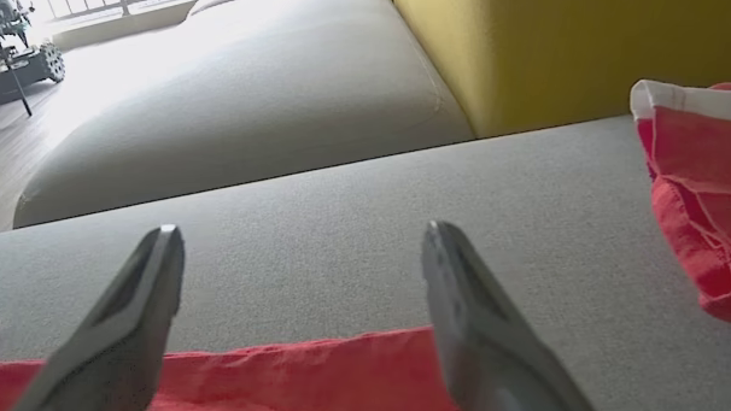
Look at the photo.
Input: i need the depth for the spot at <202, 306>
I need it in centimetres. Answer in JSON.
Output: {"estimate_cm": 32.6}
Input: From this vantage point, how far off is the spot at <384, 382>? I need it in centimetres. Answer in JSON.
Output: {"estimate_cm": 25.0}
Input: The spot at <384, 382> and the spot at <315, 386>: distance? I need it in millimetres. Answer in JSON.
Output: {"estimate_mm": 29}
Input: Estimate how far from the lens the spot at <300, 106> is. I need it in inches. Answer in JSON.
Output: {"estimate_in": 27.5}
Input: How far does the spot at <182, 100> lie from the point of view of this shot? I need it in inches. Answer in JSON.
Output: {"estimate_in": 31.3}
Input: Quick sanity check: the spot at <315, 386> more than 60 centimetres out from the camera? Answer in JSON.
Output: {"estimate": false}
